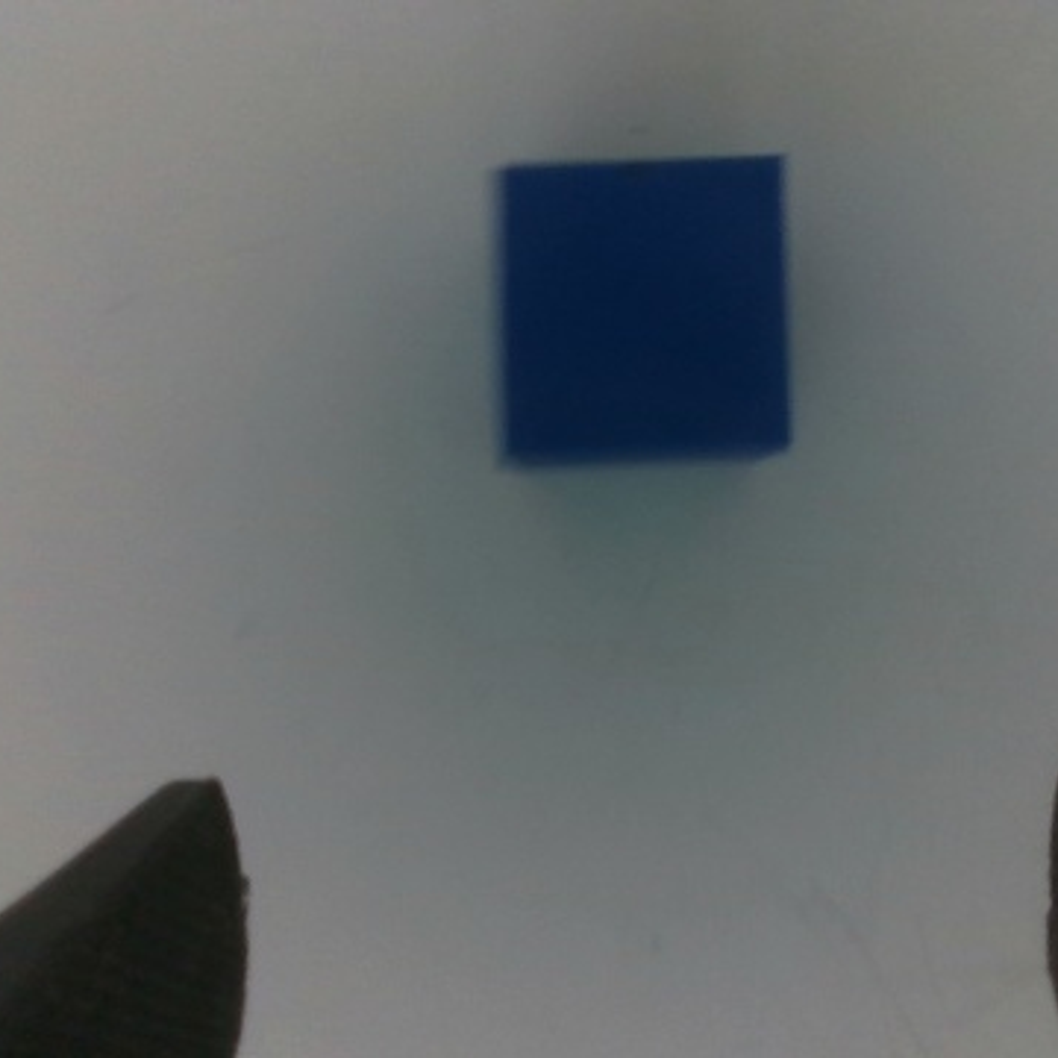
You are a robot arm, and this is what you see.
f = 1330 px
### Tell me the width of the blue cube at (645, 239) in the real world. (in inches) No need to be exact.
2 inches

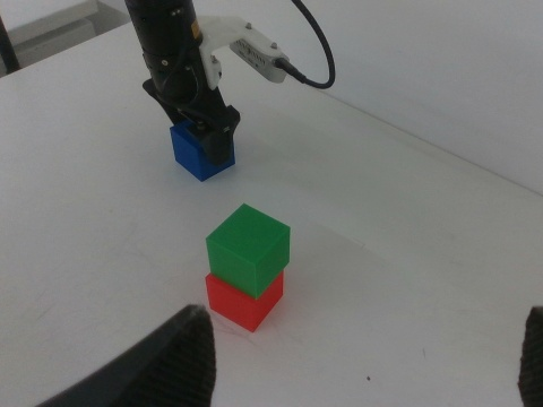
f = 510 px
### Tell me the width of the green cube at (249, 242) in the real world. (in inches) No need to be exact.
3 inches

